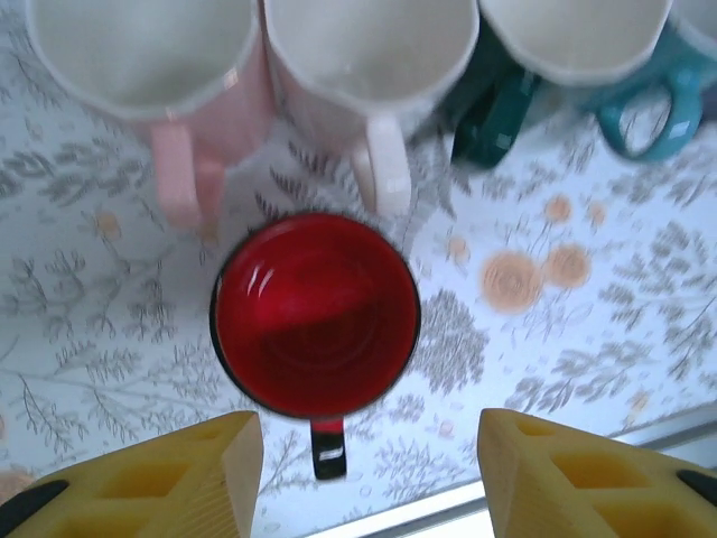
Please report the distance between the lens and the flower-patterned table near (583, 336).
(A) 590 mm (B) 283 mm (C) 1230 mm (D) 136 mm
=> (B) 283 mm
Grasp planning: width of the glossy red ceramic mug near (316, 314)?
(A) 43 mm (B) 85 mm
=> (B) 85 mm
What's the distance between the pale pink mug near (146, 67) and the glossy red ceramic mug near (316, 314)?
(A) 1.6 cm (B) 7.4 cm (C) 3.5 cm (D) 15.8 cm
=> (D) 15.8 cm
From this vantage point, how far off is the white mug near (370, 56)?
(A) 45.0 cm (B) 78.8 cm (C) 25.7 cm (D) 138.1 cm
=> (C) 25.7 cm
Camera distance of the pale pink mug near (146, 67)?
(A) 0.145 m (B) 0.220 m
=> (B) 0.220 m
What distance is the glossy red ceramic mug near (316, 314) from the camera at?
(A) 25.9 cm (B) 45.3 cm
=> (A) 25.9 cm
